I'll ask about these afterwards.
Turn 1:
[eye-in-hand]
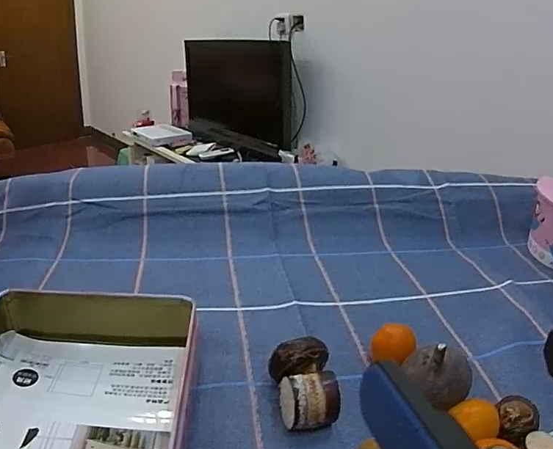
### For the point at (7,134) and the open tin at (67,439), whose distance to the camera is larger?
The point at (7,134).

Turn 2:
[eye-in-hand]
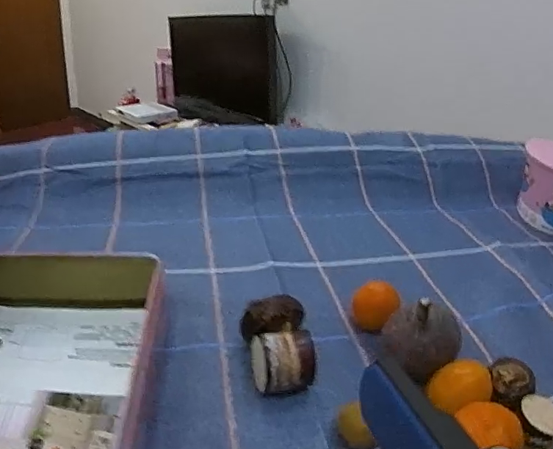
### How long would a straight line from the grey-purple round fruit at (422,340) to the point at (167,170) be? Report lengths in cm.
33 centimetres.

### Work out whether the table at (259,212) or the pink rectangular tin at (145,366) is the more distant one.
The table.

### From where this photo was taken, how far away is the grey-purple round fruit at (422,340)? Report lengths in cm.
24 centimetres.

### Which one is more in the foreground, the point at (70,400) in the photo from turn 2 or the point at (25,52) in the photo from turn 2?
The point at (70,400) in the photo from turn 2.

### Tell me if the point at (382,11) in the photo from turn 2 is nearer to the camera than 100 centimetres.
Nope.

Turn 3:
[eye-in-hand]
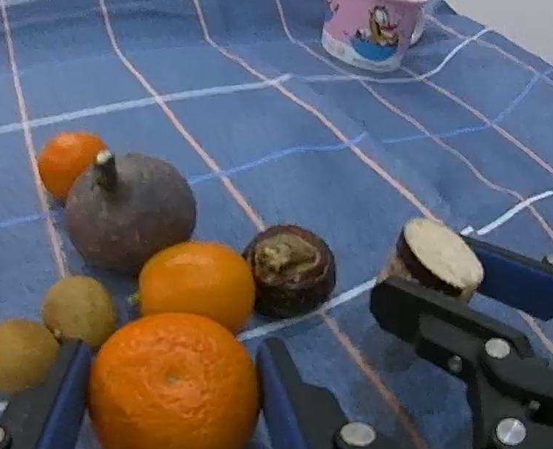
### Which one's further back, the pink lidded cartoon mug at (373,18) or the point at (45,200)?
The pink lidded cartoon mug at (373,18).

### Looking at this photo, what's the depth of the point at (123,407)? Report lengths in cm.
9 centimetres.

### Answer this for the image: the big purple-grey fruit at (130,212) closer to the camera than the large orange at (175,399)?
Nope.

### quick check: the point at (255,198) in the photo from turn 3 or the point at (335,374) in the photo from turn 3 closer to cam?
The point at (335,374) in the photo from turn 3.

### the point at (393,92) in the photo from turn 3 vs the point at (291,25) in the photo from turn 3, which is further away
The point at (291,25) in the photo from turn 3.

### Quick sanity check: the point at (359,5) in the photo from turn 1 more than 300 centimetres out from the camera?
Nope.

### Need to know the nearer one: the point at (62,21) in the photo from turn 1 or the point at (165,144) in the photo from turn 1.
The point at (165,144) in the photo from turn 1.

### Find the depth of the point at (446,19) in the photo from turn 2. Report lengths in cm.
118 centimetres.

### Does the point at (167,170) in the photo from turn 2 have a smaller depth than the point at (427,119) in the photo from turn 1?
Yep.

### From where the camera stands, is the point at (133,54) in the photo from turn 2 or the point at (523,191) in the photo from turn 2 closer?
The point at (523,191) in the photo from turn 2.

